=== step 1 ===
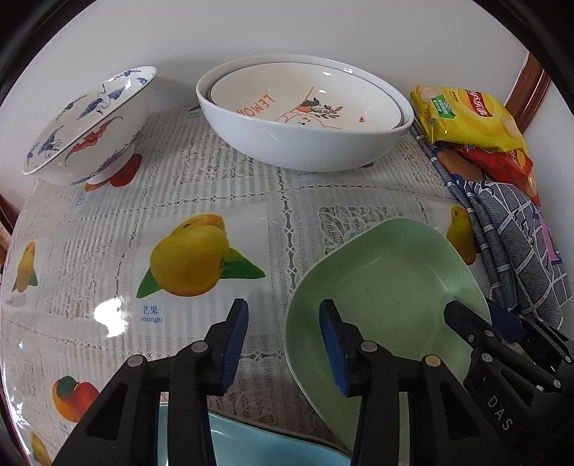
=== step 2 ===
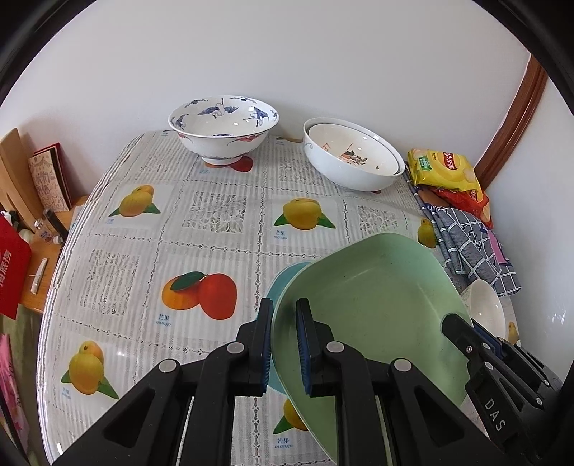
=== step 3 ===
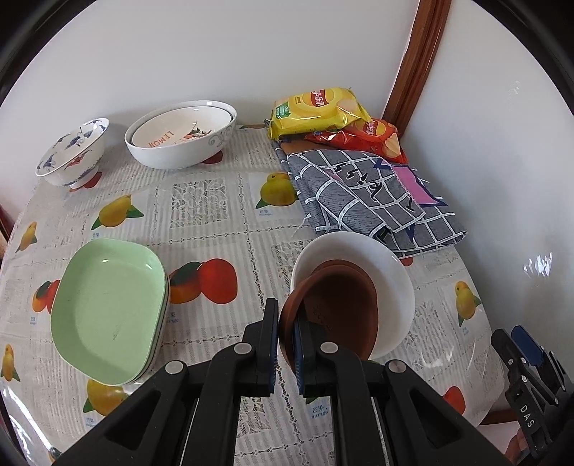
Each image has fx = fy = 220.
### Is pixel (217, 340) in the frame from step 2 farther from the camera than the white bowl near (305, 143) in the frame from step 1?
Yes.

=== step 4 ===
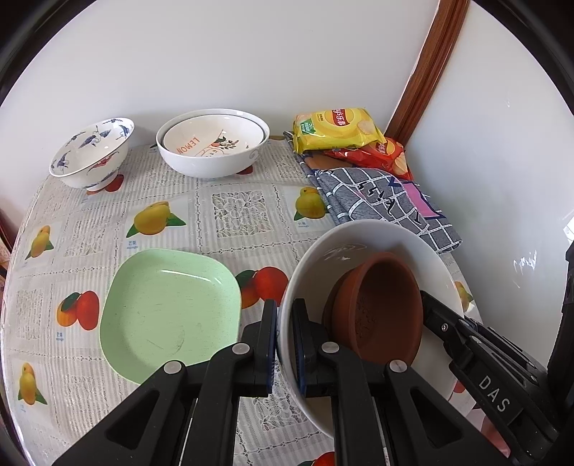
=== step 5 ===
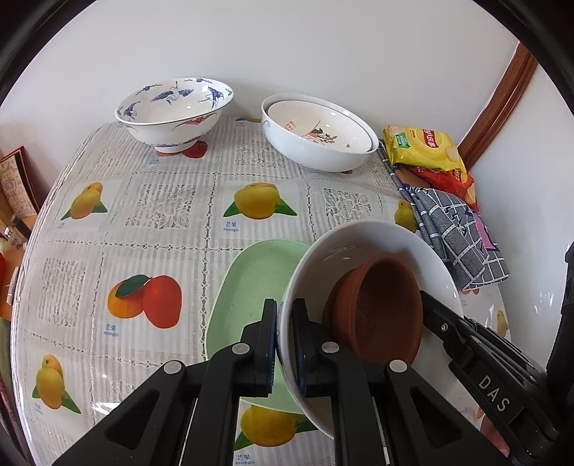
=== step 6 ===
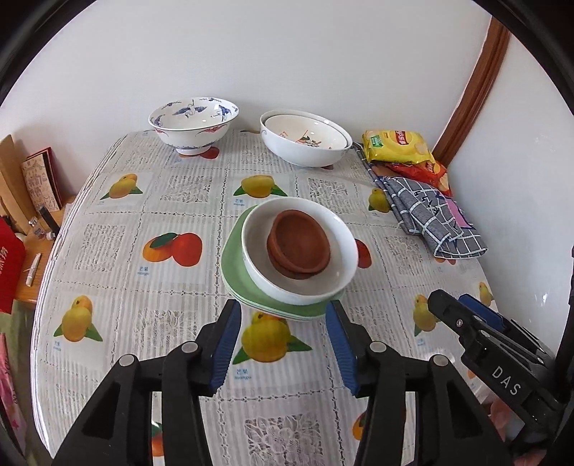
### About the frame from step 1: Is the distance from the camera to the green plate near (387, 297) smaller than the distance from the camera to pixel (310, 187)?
Yes.

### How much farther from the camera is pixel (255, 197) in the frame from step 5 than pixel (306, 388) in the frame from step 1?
17.3 cm.

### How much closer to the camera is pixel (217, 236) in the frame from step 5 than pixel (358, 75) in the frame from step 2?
9.5 cm.

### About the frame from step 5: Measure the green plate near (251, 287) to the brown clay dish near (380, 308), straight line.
11.5 cm.

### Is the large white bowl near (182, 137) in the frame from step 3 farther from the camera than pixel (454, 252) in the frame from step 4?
No.

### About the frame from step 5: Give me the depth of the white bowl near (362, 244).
12.1 cm.

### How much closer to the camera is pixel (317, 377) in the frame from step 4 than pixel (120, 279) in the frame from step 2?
14.0 cm.

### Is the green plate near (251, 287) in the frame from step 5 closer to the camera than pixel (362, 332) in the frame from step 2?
No.

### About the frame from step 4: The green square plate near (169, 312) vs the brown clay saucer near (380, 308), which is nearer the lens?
The brown clay saucer.

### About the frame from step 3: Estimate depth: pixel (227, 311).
21.2 cm.

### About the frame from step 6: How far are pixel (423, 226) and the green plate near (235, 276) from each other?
33.2 cm.

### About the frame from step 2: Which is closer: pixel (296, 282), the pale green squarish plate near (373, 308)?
Pixel (296, 282).

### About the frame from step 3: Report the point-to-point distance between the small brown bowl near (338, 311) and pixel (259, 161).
29.6 cm.

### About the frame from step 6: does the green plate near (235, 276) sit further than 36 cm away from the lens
No.

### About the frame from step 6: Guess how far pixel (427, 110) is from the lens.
47.2 cm.

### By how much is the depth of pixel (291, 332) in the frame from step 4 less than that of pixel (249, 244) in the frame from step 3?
17.0 cm.

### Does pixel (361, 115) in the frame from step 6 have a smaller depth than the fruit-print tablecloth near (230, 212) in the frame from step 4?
No.

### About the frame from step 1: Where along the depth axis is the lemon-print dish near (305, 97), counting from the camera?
22.0 cm.

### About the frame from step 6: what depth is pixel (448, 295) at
12.3 cm.

